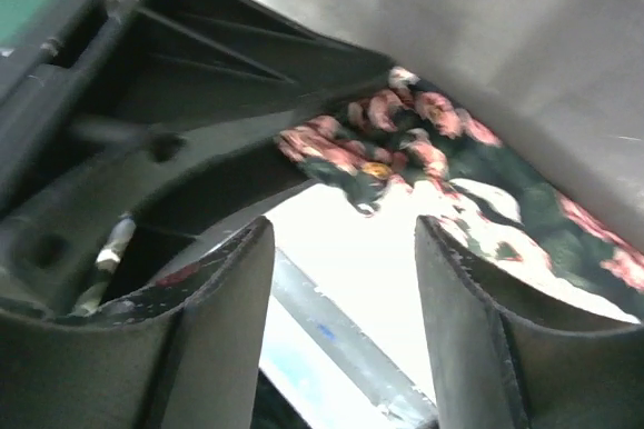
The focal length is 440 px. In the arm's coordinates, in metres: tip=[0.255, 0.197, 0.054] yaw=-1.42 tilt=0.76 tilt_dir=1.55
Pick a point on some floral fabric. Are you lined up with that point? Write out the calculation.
Floral fabric: at (404, 150)
Going straight down, the gripper lands at: (374, 200)
Gap right in the picture ≈ -0.001 m
Gap up in the picture ≈ 0.013 m
Picture right, in the arm's axes = (cos(yaw), sin(yaw)) = (cos(-1.42), sin(-1.42)) = (0.150, -0.989)
Picture up, in the arm's axes = (-sin(yaw), cos(yaw)) = (0.989, 0.150)
Move = gap right × picture right + gap up × picture up = -0.001 × (0.150, -0.989) + 0.013 × (0.989, 0.150) = (0.013, 0.003) m
Goal = tip + move = (0.255, 0.197) + (0.013, 0.003) = (0.268, 0.200) m
Length of the move = √(0.013² + 0.003²) = 0.013 m
Lined up (within 0.02 m)? 0.013 < 0.02, so yes
